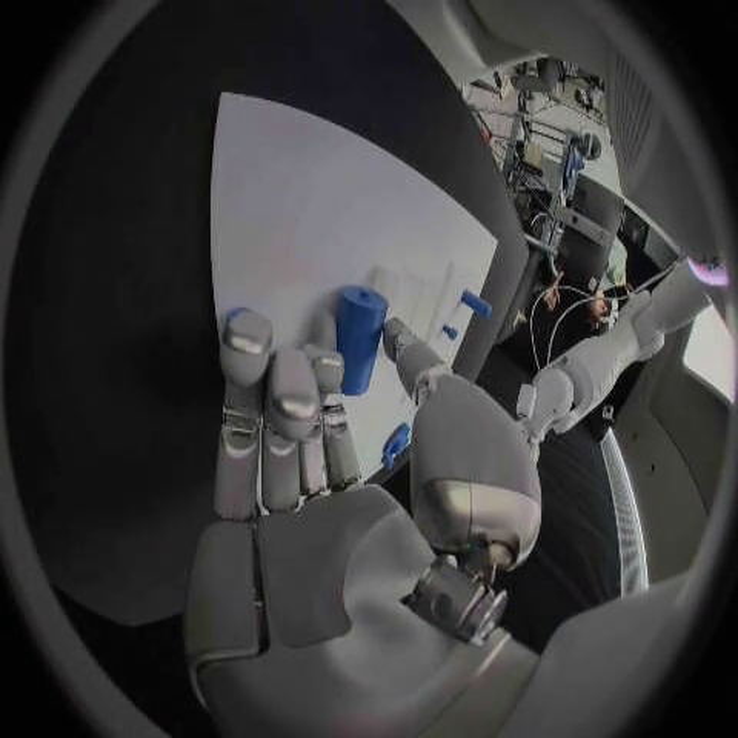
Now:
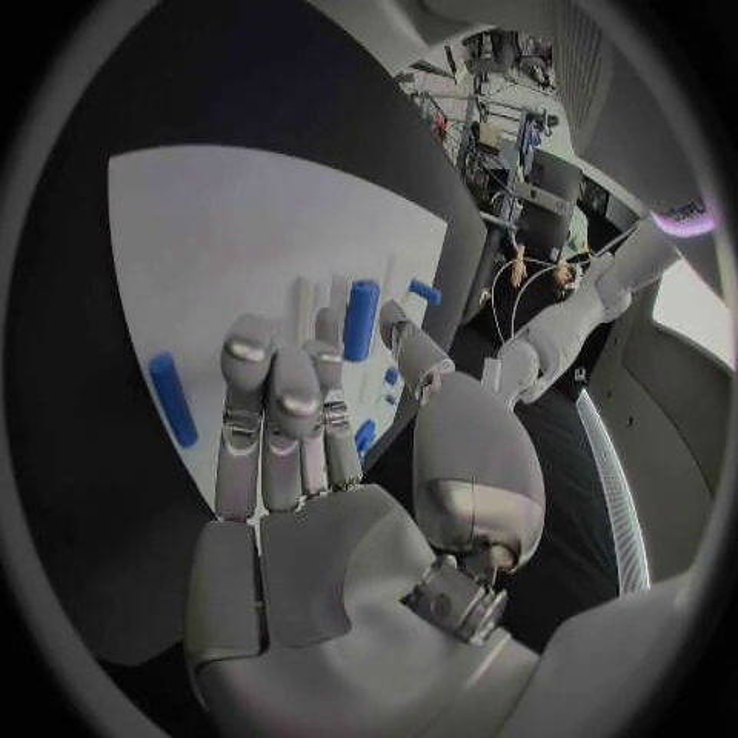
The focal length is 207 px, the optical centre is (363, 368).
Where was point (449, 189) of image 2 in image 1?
[501, 206]
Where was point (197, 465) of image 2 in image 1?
hidden
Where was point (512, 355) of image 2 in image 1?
[548, 383]
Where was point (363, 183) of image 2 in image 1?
[432, 188]
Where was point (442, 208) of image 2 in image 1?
[493, 223]
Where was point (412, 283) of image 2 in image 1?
[464, 294]
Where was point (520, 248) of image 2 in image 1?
[558, 274]
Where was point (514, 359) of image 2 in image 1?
[549, 387]
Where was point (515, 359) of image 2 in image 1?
[550, 387]
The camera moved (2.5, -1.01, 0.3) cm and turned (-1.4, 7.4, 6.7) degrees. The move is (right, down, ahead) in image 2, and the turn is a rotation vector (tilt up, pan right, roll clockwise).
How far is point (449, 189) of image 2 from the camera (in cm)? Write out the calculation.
In image 1: (501, 206)
Lens distortion: too large to triangulate
Estimated depth ≈ 26.0 cm
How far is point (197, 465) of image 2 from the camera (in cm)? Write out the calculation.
In image 1: hidden, so can't triangulate
Estimated depth ≈ 12.2 cm
